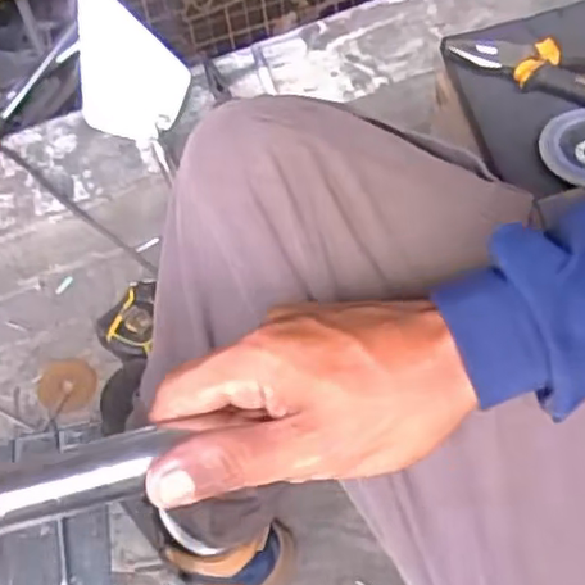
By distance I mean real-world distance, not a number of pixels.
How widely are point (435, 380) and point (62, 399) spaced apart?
0.67 meters

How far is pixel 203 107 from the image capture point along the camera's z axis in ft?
3.25

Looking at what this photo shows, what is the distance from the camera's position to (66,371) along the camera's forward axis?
3.014 feet

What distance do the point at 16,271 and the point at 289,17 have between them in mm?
502

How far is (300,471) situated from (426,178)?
194mm

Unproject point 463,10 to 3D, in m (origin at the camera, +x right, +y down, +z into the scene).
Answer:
(0.216, -0.355, 1.079)

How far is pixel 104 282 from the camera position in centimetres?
98.7

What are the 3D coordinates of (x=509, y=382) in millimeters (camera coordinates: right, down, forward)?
(83, 35, 319)

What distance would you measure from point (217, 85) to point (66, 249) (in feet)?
0.85

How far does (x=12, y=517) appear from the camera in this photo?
302mm

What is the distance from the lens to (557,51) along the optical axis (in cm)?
68.6

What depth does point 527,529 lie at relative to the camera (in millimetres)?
363

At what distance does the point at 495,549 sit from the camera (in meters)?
0.36

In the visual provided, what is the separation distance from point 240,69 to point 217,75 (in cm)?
3.4

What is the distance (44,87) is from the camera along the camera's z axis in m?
1.28

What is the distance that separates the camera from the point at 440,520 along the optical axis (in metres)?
0.37

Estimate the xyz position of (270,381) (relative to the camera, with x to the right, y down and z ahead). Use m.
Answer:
(-0.009, 0.034, 0.313)
